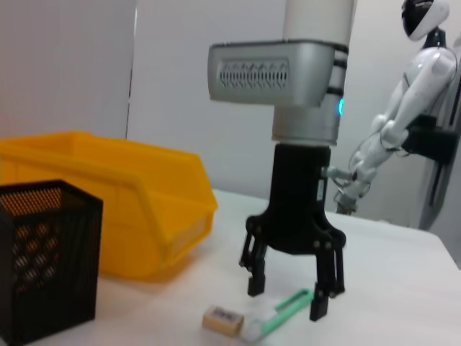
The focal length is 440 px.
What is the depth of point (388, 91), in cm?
231.5
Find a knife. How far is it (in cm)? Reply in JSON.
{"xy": [277, 316], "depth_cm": 40.8}
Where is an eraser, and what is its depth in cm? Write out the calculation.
Location: (222, 320)
Endpoints: (204, 315), (241, 327)
Size in the image = sqrt((241 - 204)^2 + (327 - 315)^2) = 39 px
True size ≈ 3.5 cm
Distance from the camera = focal length * true size / size in the image = 440 * 3.5 / 39 = 39.5 cm
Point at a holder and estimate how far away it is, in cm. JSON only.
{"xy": [45, 260], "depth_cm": 33.0}
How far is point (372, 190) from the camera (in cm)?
243.0
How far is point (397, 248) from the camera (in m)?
0.66
